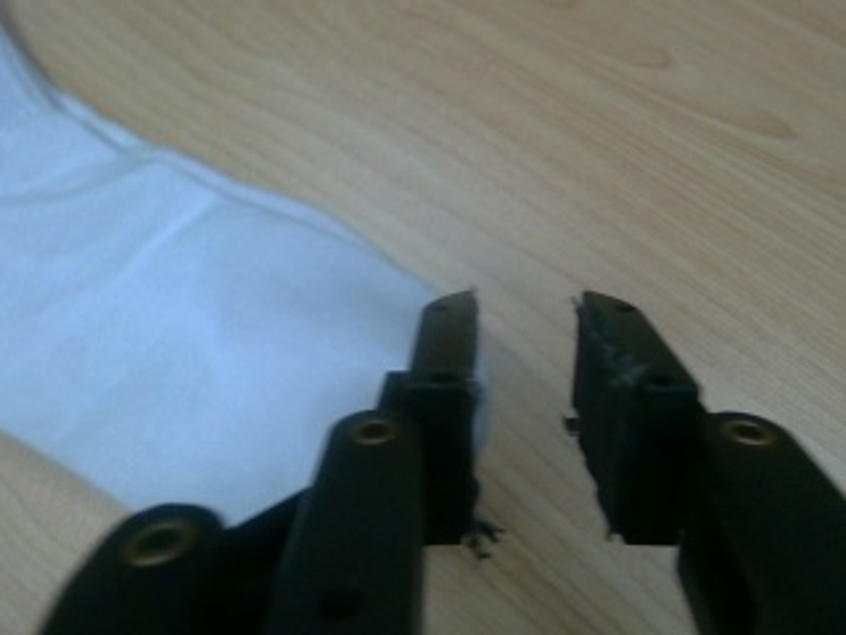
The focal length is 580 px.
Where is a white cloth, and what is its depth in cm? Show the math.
Pixel: (159, 321)
Endpoints: (5, 429), (175, 155)
Span in pixels = √((175 - 5)² + (429 - 155)²) = 322 px
Actual span ≈ 9.0 cm
Distance = focal length · actual span / span in pixels = 580 · 9.0 / 322 = 16.2 cm
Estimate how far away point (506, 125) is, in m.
0.194
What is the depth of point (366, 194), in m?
0.180
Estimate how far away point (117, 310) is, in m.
0.158
